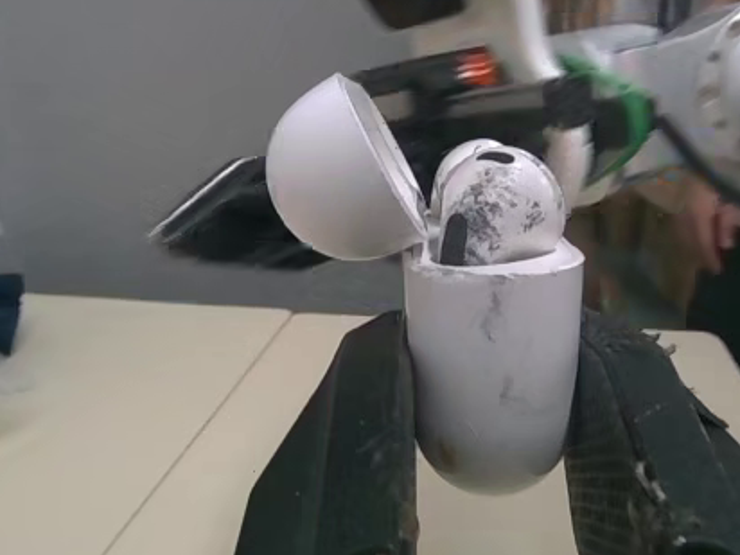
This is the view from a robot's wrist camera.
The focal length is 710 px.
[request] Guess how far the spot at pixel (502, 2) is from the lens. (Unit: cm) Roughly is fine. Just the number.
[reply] 20
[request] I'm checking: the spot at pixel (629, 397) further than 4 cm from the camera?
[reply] yes
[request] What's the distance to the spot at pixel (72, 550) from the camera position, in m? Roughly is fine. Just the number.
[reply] 0.39
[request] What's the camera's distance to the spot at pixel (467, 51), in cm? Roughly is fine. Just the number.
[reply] 21
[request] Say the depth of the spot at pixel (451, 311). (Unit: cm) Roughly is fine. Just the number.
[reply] 8
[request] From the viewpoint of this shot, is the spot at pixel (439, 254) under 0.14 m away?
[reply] yes
